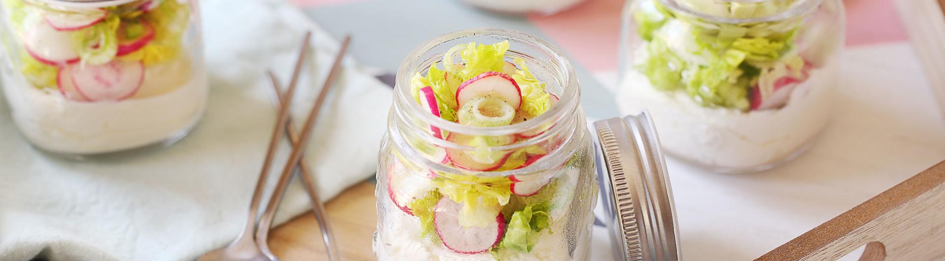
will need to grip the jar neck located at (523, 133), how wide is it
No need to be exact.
7 cm.
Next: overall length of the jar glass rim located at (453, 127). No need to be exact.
6 cm.
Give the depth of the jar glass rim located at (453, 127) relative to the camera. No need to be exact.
39 cm.
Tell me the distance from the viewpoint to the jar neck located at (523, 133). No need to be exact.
40 cm.
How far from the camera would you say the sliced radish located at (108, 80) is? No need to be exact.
51 cm.
